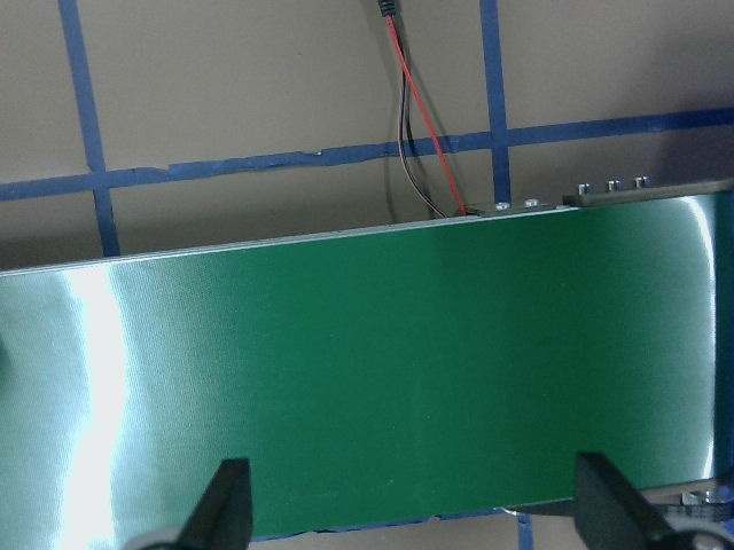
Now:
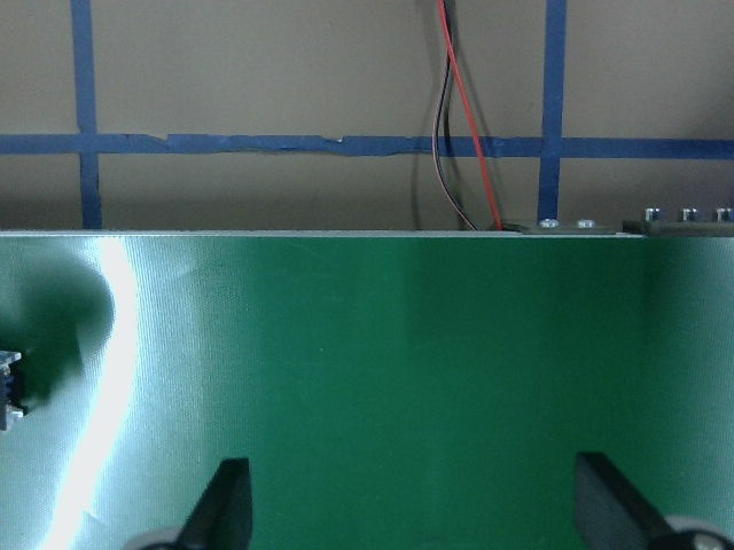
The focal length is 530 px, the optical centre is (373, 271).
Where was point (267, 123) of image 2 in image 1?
[255, 145]
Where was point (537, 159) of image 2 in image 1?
[489, 150]
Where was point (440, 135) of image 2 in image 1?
[405, 139]
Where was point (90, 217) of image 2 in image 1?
[108, 244]
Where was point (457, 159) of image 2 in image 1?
[421, 158]
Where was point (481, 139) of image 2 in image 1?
[439, 138]
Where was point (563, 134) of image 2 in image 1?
[508, 127]
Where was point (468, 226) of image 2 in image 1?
[437, 214]
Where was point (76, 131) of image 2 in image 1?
[87, 171]
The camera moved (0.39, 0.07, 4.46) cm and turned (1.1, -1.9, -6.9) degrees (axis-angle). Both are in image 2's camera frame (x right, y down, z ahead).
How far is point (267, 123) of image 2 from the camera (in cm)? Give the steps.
Match in image 1: (255, 145)
Lens distortion: small
Without the rotation = (255, 145) rotated by (-1.1, 1.9, 6.9) degrees = (289, 144)
Parallax in x = 289 - 267 = 22 px
Pixels from centre = 289 - 373 = -84 px
Depth = (focal length · move right - pixels from centre · move ahead) / parallax = (530 · 0.39 - (-84) · 4.46) / 22 = (206.7 - (-374.64)) / 22 = 581.34 / 22 = 26.4 cm
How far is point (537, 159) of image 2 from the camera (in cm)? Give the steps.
Match in image 1: (489, 150)
Lens distortion: small
Without the rotation = (489, 150) rotated by (-1.1, 1.9, 6.9) degrees = (520, 176)
Parallax in x = 520 - 537 = -17 px
Pixels from centre = 520 - 373 = 147 px
Depth = (focal length · move right - pixels from centre · move ahead) / parallax = (530 · 0.39 - 147 · 4.46) / (-17) = (206.7 - 655.62) / (-17) = -448.92 / (-17) = 26.4 cm
